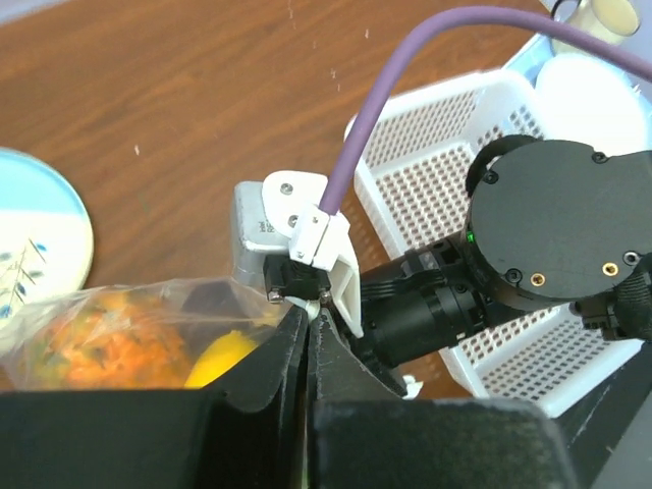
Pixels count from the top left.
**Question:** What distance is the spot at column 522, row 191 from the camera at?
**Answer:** 13.7 centimetres

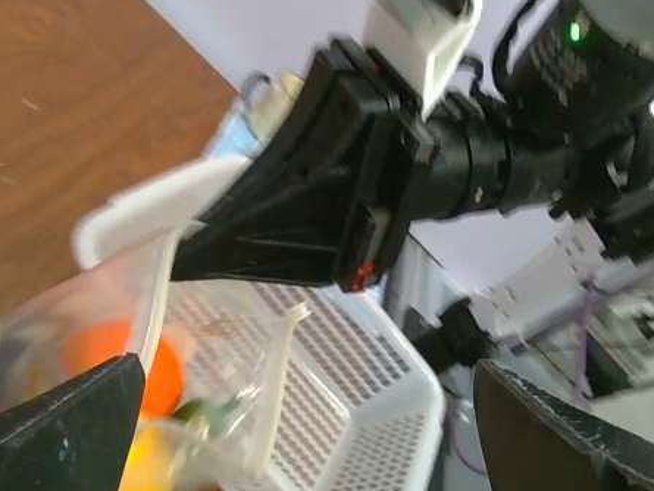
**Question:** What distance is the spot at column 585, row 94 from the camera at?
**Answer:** 23.9 centimetres

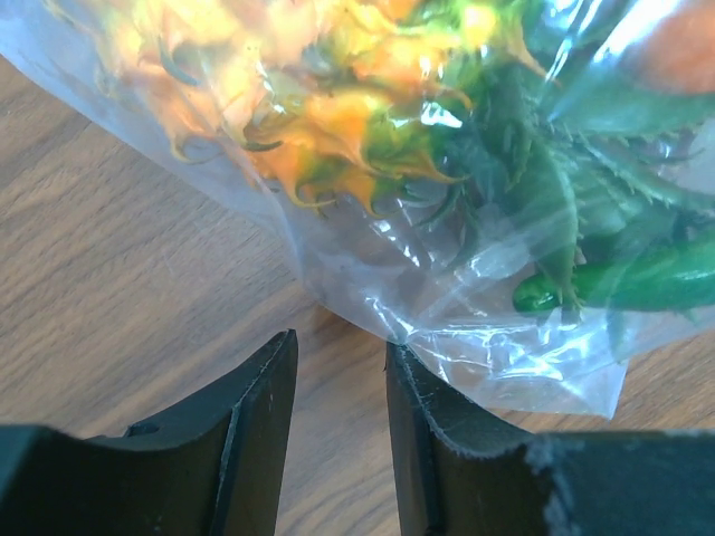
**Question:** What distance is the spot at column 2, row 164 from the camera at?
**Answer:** 17.0 centimetres

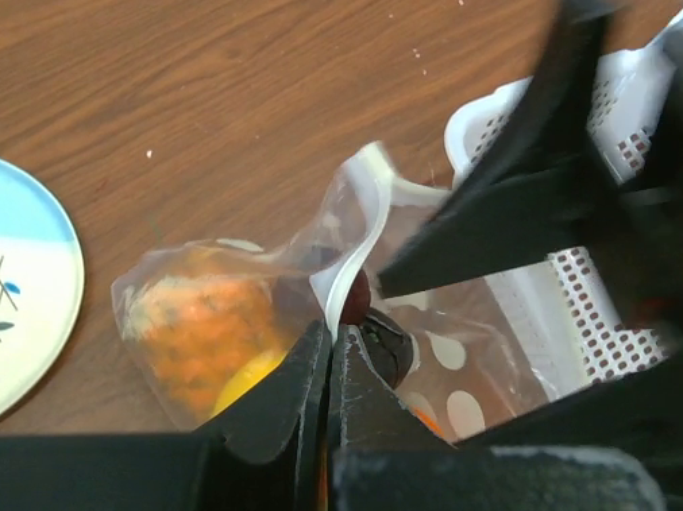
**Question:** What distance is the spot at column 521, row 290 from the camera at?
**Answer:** 34.8 centimetres

